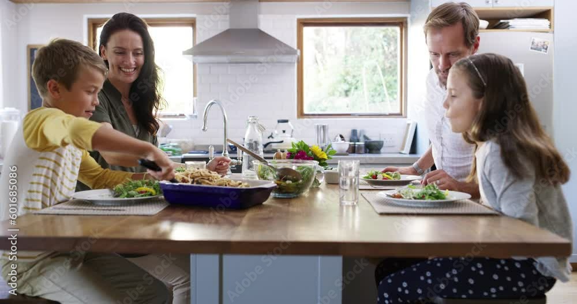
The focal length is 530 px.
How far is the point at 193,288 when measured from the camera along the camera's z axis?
1.27 meters

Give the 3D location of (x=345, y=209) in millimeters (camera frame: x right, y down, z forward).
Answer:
(164, 167, 1539)

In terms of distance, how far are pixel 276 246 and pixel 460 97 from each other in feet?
2.73

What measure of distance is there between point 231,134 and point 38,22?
204 centimetres

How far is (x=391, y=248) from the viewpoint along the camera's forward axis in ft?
3.63

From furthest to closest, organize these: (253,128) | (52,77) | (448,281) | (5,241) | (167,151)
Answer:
1. (167,151)
2. (253,128)
3. (52,77)
4. (448,281)
5. (5,241)

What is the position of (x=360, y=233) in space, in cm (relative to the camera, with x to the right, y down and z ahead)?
(16, 18, 119)

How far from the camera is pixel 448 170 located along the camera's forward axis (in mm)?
2422

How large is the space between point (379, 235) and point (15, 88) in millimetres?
4666

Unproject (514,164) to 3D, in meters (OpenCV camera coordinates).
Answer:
(0.59, 0.03, 1.39)

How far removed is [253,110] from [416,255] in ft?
12.8

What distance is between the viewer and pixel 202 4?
4867mm

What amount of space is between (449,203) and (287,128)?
3364 mm

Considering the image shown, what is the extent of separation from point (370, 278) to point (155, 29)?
144 inches

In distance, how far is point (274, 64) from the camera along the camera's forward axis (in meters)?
4.91

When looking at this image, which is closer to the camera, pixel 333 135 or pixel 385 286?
pixel 385 286

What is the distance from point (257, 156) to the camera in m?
1.97

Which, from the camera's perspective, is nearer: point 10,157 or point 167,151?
point 10,157

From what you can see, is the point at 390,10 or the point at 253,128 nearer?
the point at 253,128

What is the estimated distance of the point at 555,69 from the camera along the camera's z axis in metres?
4.07

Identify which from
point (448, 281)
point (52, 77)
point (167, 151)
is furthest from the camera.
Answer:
point (167, 151)

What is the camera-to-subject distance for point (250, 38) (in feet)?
14.5

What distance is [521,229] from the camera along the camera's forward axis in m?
1.24
